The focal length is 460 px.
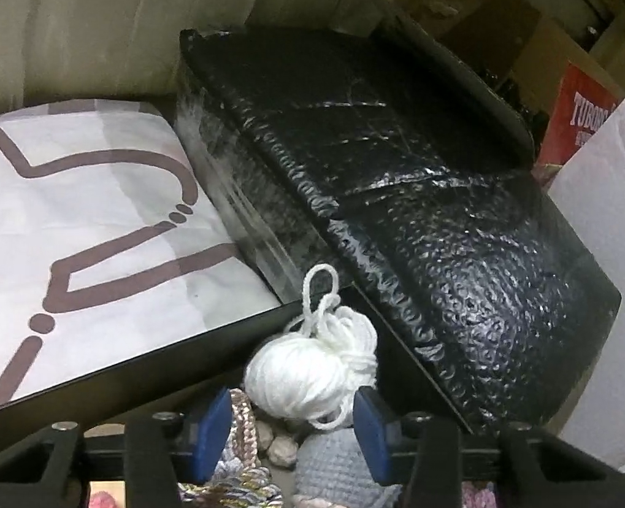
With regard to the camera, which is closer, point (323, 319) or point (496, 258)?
point (323, 319)

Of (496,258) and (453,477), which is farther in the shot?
(496,258)

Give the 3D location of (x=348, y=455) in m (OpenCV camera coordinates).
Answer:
(0.016, 0.084, 0.179)

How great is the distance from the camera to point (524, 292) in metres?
0.26

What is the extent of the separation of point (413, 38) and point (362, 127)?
13.2 centimetres

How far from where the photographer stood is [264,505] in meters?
0.16

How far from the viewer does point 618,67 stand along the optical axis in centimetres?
64.2

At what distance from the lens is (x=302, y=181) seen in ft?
0.82

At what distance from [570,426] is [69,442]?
19.17 inches

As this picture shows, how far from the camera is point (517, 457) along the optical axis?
0.262 ft

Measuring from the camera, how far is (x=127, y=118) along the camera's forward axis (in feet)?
1.09

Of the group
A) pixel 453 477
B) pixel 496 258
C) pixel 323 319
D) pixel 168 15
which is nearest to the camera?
pixel 453 477

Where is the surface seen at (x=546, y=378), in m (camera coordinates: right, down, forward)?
(0.136, 0.069, 0.232)

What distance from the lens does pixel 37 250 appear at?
22.7cm

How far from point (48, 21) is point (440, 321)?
0.32 metres

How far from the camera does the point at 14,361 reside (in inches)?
7.14

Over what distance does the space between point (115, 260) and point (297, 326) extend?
117 millimetres

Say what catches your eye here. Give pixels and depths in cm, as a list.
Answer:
- black box (99, 394): 15.1 cm
- white yarn ball (310, 369): 18.9 cm
